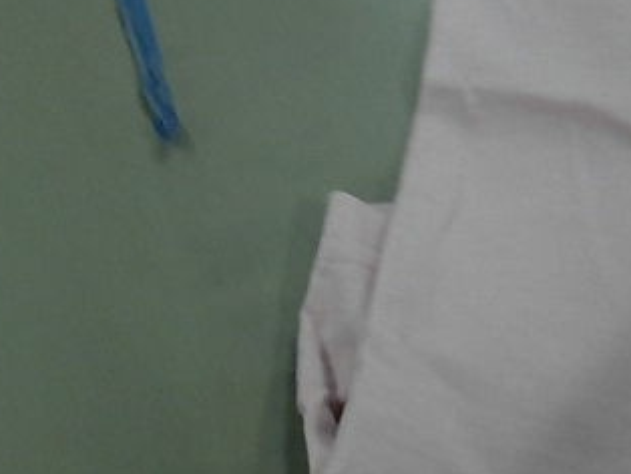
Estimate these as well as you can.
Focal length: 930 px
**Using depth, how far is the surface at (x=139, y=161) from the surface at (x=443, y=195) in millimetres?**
distance from the surface at (x=139, y=161) to the surface at (x=443, y=195) is roughly 81mm

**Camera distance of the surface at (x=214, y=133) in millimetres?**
In this image, the depth of the surface at (x=214, y=133) is roughly 255mm.

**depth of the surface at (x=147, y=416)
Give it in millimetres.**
The depth at the surface at (x=147, y=416) is 222mm.

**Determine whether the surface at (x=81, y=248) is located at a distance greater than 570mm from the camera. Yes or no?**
No

